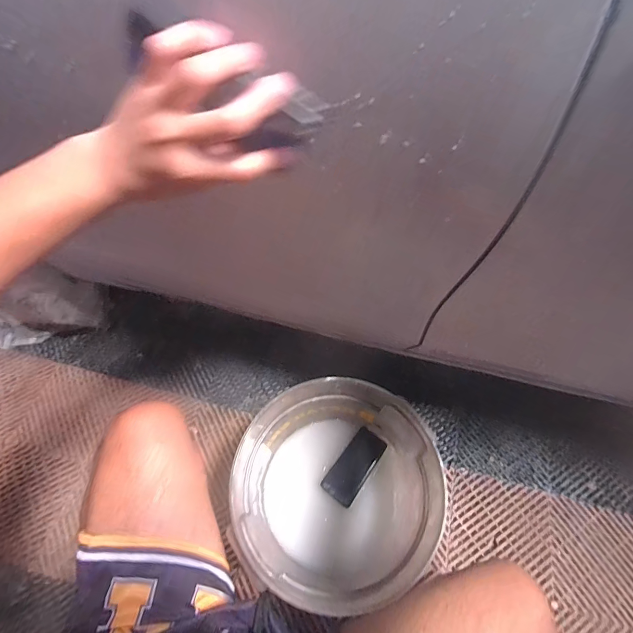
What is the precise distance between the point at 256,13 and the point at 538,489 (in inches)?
36.75

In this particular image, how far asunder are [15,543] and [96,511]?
429 millimetres

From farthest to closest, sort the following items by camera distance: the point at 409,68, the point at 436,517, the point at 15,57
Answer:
the point at 436,517 > the point at 15,57 > the point at 409,68

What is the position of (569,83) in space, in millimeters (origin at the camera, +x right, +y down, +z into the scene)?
(164, -151, 243)

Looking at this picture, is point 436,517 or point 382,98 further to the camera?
point 436,517

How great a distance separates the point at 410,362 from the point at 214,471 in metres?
0.529

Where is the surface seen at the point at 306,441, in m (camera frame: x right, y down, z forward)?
(-0.021, 0.249, 0.746)

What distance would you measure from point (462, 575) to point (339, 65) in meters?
0.617

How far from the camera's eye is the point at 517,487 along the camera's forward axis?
2.606 feet

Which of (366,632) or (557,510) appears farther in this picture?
(557,510)

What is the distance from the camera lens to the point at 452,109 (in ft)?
0.907

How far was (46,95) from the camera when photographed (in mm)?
349

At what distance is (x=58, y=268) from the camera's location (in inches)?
32.74

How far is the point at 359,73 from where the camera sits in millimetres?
273

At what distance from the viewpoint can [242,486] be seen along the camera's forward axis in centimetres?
57.8

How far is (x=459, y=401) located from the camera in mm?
883

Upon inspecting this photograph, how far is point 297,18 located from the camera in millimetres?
253

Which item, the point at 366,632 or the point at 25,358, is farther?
the point at 25,358

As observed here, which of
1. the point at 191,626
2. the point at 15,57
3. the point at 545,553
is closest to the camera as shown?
the point at 15,57

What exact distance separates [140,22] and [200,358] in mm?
790

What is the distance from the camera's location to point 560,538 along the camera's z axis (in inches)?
29.03

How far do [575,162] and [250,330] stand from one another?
80.2 centimetres

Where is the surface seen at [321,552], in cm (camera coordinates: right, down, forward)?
(0.8, 41.5, 65.9)
